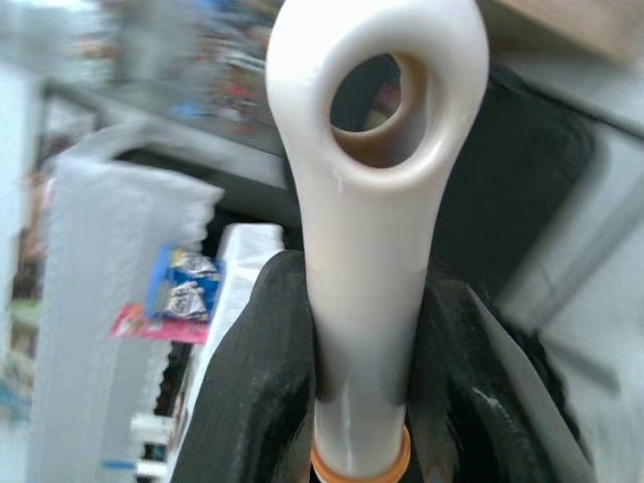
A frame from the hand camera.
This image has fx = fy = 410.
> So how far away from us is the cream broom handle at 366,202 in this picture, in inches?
approx. 2.4 inches
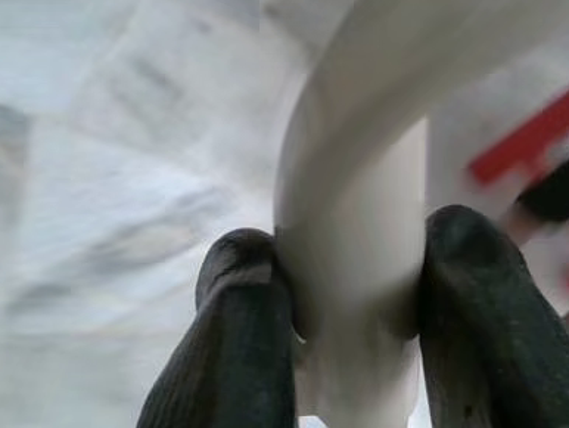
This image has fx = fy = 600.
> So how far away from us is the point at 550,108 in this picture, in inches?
approx. 41.1 inches
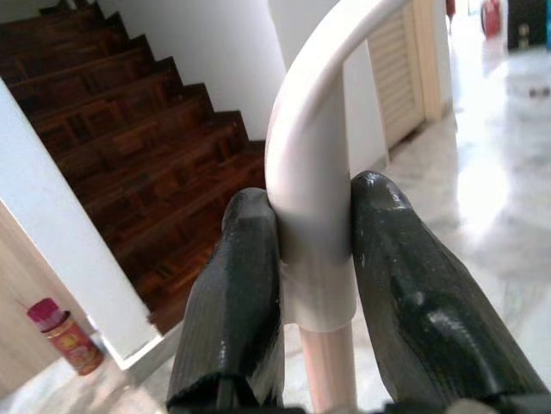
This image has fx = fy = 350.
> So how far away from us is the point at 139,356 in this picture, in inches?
approx. 41.9 inches
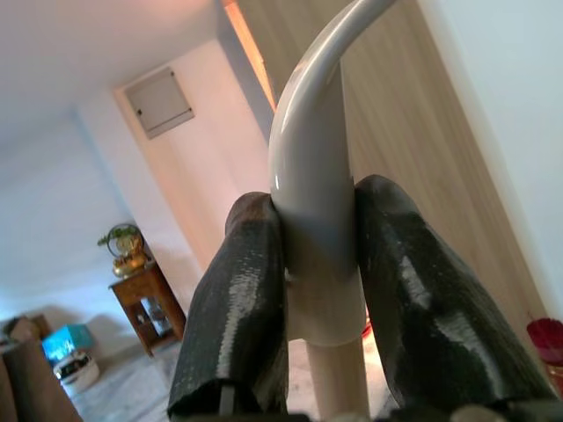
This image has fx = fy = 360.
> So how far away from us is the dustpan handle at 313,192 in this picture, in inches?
approx. 3.2 inches
